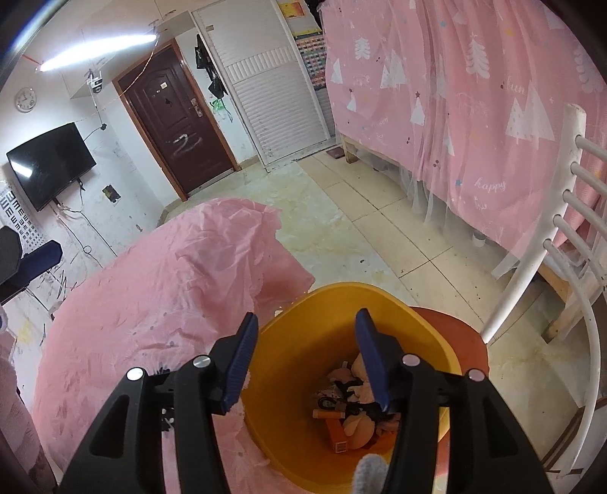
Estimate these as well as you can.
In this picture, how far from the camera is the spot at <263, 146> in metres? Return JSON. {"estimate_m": 2.21}
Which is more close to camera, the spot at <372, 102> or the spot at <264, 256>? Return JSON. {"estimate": "spot at <264, 256>"}
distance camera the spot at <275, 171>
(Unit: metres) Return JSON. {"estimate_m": 2.34}
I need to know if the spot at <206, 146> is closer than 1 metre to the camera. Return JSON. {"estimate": false}
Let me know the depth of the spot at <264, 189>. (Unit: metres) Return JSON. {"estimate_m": 2.12}
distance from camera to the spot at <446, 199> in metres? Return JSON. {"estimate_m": 0.91}
